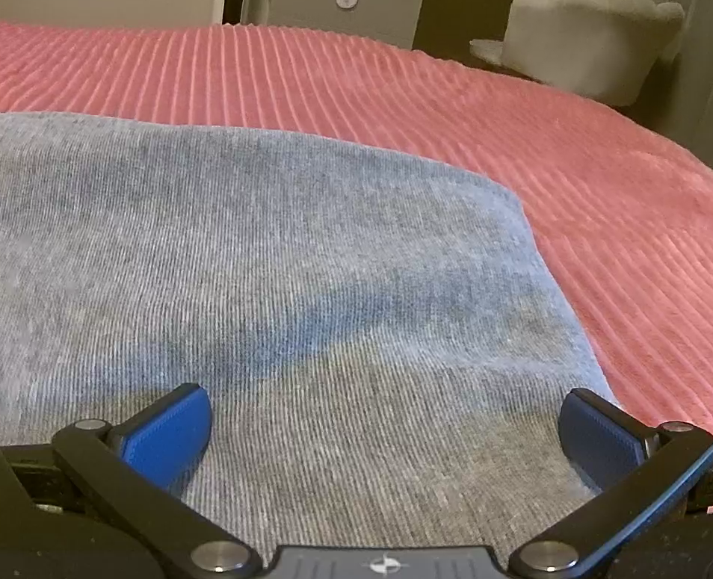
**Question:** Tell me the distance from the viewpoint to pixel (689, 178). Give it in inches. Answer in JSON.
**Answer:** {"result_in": 19.6}

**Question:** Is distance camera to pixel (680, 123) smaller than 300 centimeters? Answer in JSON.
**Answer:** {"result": true}

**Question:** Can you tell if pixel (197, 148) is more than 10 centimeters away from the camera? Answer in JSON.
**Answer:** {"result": true}

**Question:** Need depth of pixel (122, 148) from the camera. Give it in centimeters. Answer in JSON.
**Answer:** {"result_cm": 25.0}

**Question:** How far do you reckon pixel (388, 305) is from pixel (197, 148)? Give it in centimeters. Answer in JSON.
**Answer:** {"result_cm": 12.9}

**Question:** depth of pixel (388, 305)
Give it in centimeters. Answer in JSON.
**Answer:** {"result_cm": 20.6}

